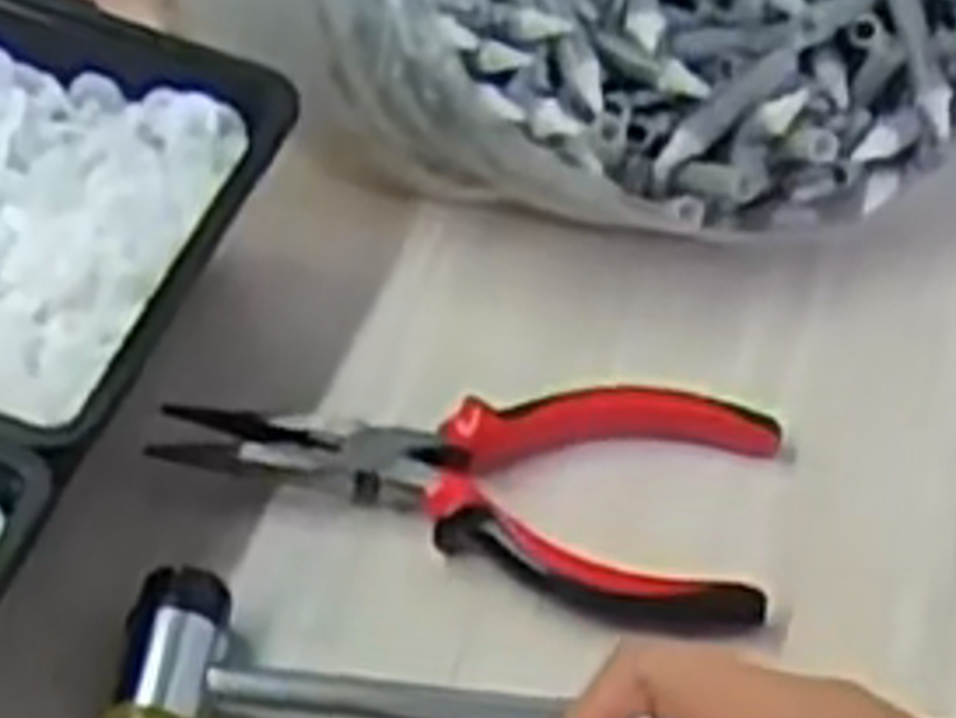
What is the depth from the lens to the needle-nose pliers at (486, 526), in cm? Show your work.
Edges: (149, 448), (769, 617)
Physical size across the view: about 16.7 cm
Apparent size = sqrt((769 - 149)^2 + (617 - 448)^2) = 643 px
Focal length: about 1960 px
Distance = focal length * physical size / apparent size = 1960 * 16.7 / 643 = 50.9 cm
